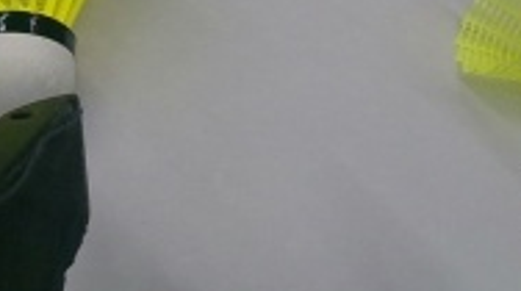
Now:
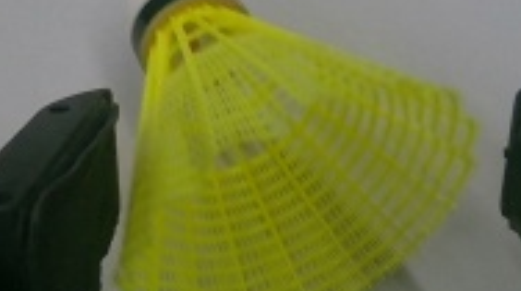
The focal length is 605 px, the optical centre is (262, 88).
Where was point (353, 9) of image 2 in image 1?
[190, 33]
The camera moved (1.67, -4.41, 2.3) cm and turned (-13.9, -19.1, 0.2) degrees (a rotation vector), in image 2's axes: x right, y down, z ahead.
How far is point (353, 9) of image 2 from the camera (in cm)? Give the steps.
In image 1: (190, 33)
Lens distortion: small
Corrected for the turn = (190, 33) rotated by (13.9, 19.1, -0.2) degrees = (396, -125)
Parallax in y = -125 - 9 = -134 px
Pixels from centre = -125 - 88 = -213 px
Depth = (focal length * move down - pixels from centre * move ahead) / parallax = (605 * (-4.41) - (-213) * 2.3) / (-134) = (-2668.05 - (-489.9)) / (-134) = -2178.15 / (-134) = 16.3 cm
